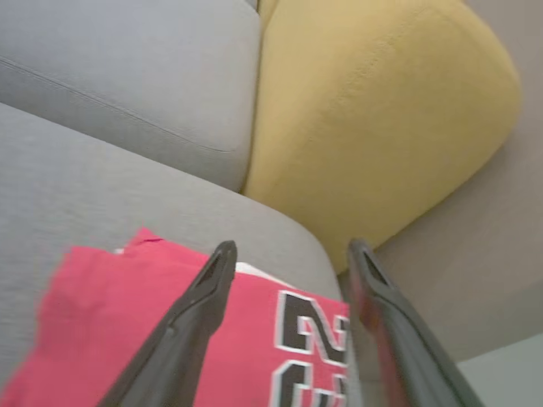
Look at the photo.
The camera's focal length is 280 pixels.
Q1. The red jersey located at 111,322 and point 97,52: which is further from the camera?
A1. As for the red jersey located at 111,322 and point 97,52, the farther away is point 97,52.

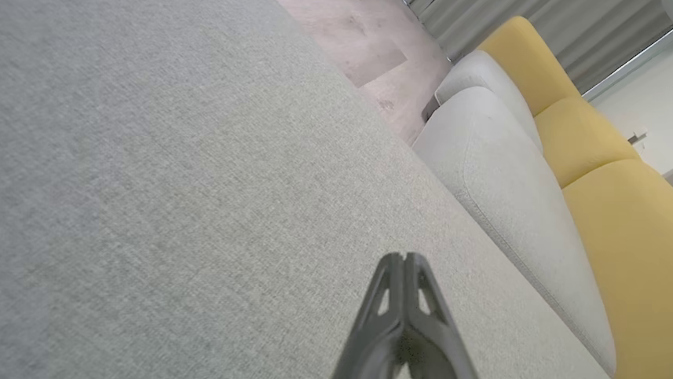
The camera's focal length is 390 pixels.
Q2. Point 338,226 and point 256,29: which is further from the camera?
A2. As for point 338,226 and point 256,29, the farther away is point 256,29.

